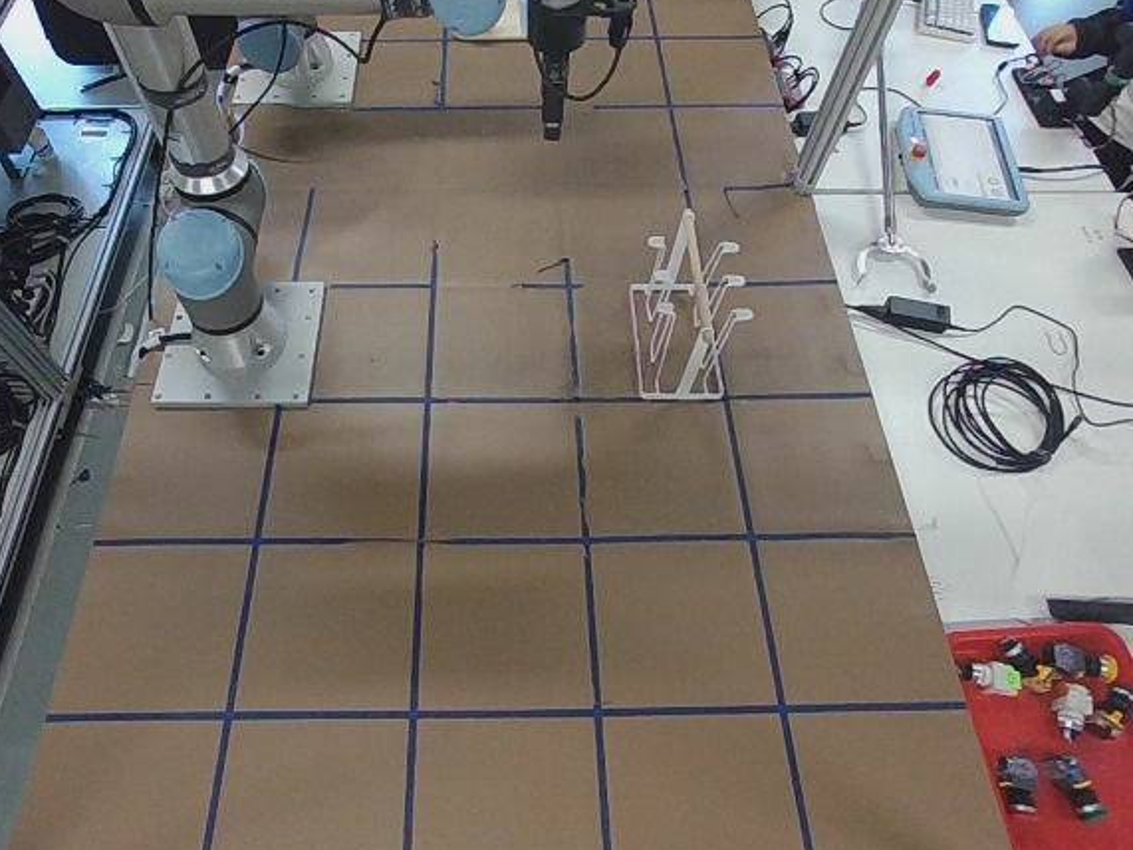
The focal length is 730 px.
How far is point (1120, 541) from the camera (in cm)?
112.9
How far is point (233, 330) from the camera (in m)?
1.130
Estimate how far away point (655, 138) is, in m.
1.487
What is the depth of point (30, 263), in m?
2.175
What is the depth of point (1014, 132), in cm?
158.6
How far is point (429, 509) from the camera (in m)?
1.086
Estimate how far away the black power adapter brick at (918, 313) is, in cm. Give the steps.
Actual size ~ 11.9 cm
Opposite edges: (886, 308), (951, 318)
Size in pixels = sqrt((951 - 886)**2 + (318 - 308)**2) = 66 px
Depth = focal length * actual size / size in pixels = 730 * 11.9 / 66 = 131.6 cm
